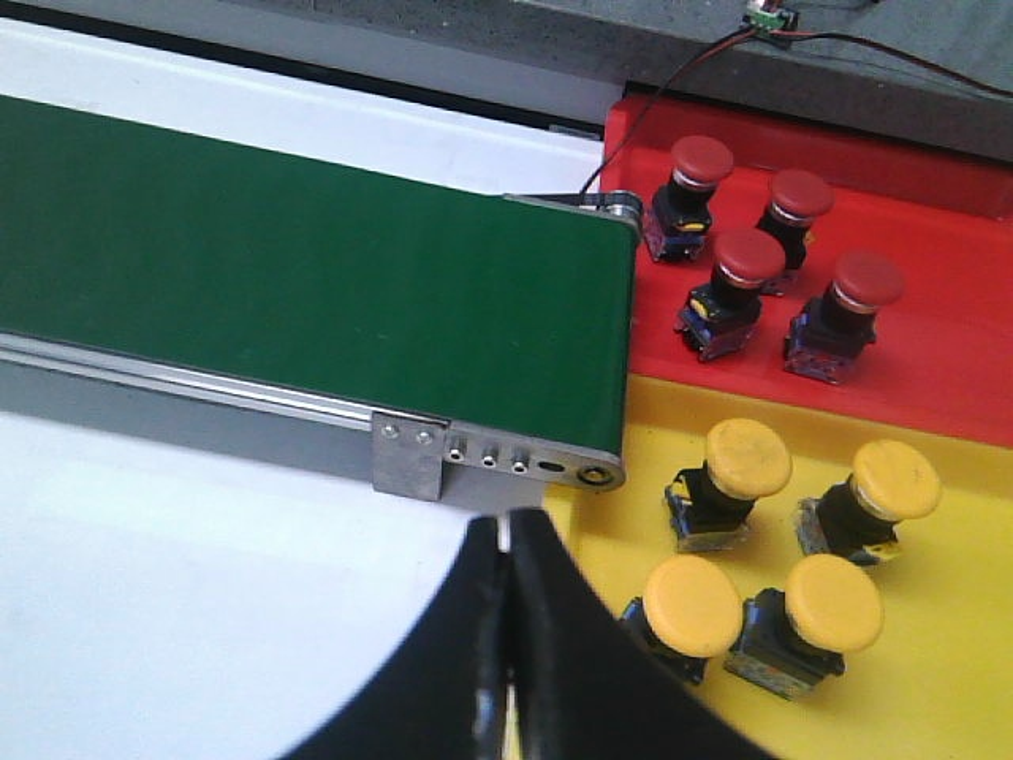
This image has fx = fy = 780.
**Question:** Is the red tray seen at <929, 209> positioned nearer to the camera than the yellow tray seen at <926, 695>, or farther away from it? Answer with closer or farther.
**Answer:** Farther.

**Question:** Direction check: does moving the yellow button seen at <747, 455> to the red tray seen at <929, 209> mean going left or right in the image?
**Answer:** Right.

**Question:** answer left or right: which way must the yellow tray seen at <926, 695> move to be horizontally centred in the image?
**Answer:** Left.

